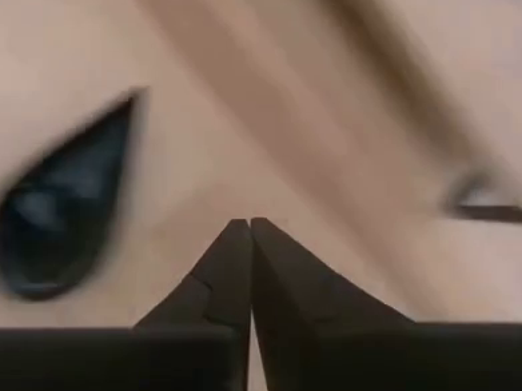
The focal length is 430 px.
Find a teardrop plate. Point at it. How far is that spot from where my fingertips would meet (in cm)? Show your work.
Where the fingertips would meet: at (253, 235), depth ≈ 10.9 cm
Teardrop plate: at (54, 220), depth ≈ 17.5 cm
Ahead = object depth − fingertip depth = 17.5 − 10.9 = 6.6 cm
Right of the fingertips ≈ -7.4 cm
Down from the fingertips ≈ 0.5 cm
Distance = √(ahead² + right² + down²) = √(6.6² + (-7.4)² + 0.5²) = 9.9 cm
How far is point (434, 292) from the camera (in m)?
0.233
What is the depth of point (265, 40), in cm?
21.7
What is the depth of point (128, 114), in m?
0.190
